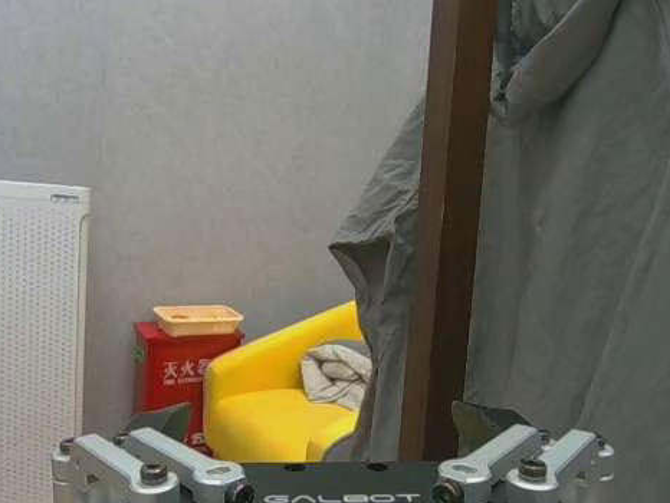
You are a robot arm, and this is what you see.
Q: Could you tell me how far apart the spot at <220, 247> and the spot at <174, 276> really are (meters)? Leave out the unit.
A: 0.21
Q: The spot at <334, 45>: less than 1 metre from camera? Yes or no?
A: No.
Q: Taking depth into account, what's the distance between the spot at <575, 255> and the spot at <334, 45> (meters)? Leave out the unit.
A: 2.04
Q: what is distance between the spot at <20, 118> and the spot at <226, 222>
Answer in meters. Leave out the unit.
A: 0.77
Q: Which of the spot at <20, 118> and the spot at <174, 276> is the camera farther from?
A: spot at <174, 276>
Q: Order the spot at <226, 222> and the spot at <575, 255> by distance to the camera: which is closest?
A: spot at <575, 255>
Q: How far is the spot at <118, 288> from me, looking through this camera (meters)? Leave out the unit.
A: 1.94
